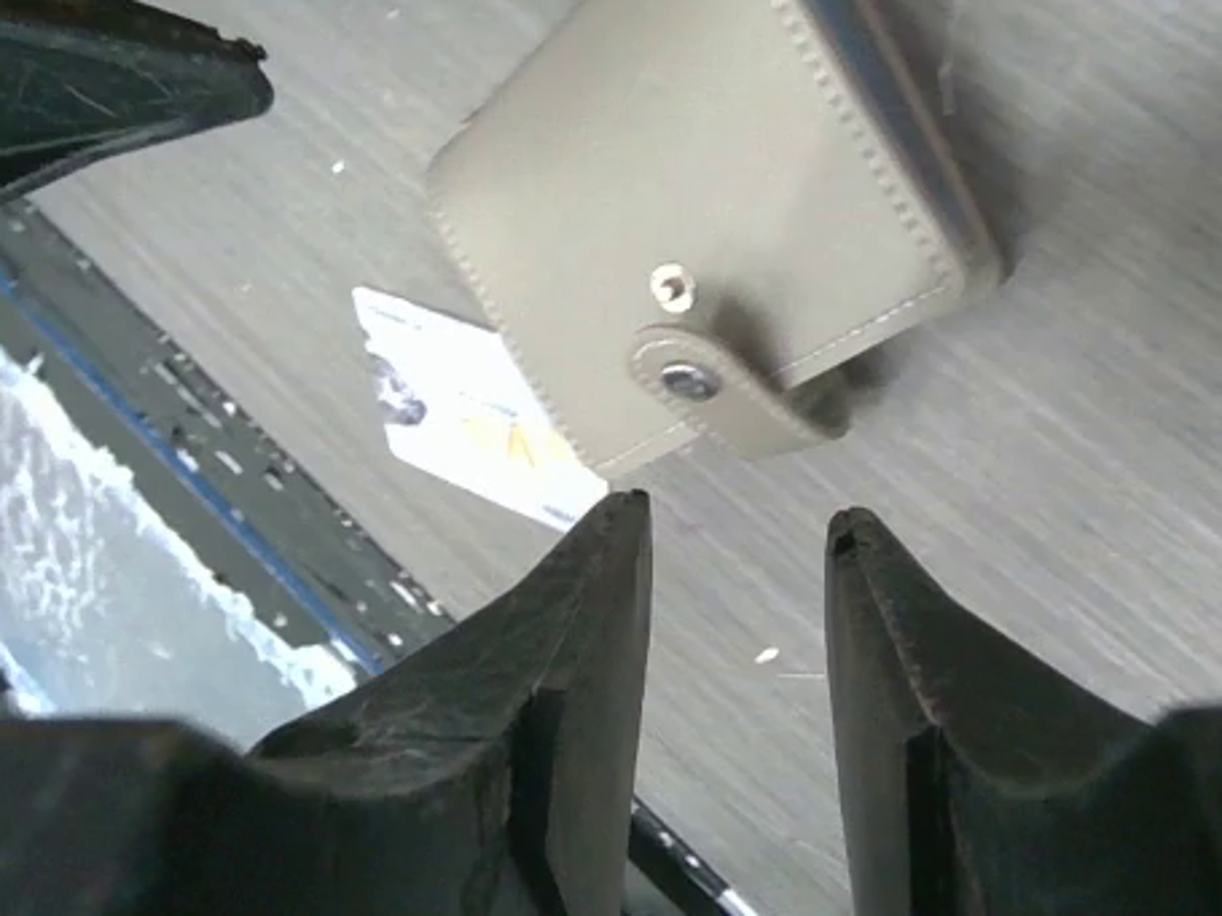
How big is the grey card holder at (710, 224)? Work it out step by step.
Real span: about 8.5 cm
Edge pixels: (586, 1), (839, 432)
Span in pixels = sqrt((839 - 586)^2 + (432 - 1)^2) = 500 px
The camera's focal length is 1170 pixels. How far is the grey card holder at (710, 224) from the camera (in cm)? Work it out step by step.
Distance from the camera = focal length * real span / span in pixels = 1170 * 8.5 / 500 = 19.9 cm
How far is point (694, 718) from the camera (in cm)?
30.2
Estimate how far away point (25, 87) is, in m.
0.157
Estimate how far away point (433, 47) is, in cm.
24.6
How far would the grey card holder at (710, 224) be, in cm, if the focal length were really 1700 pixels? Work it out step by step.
Distance from the camera = focal length * real span / span in pixels = 1700 * 8.5 / 500 = 28.9 cm
